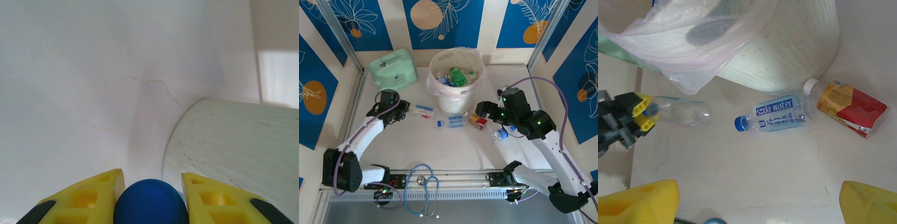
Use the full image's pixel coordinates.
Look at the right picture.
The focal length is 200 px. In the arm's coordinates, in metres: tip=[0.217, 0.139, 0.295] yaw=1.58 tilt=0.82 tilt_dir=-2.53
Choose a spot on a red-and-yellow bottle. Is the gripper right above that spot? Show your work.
Red-and-yellow bottle: at (847, 107)
Where the gripper would land: (845, 166)
Gap right in the image: about 0.018 m
Gap up in the image: about 0.087 m
Image right, in the arm's axes = (cos(yaw), sin(yaw)) = (cos(1.58), sin(1.58)) = (-0.009, 1.000)
Image up, in the arm's axes = (-sin(yaw), cos(yaw)) = (-1.000, -0.009)
Move = gap right * image right + gap up * image up = 0.018 * (-0.009, 1.000) + 0.087 * (-1.000, -0.009) = (-0.087, 0.017) m
Target = tip + move = (0.217, 0.139) + (-0.087, 0.017) = (0.130, 0.156) m
Length of the move = sqrt((-0.087)^2 + 0.017^2) = 0.089 m
Lined up (within 0.02 m)? 0.089 >= 0.02, so no
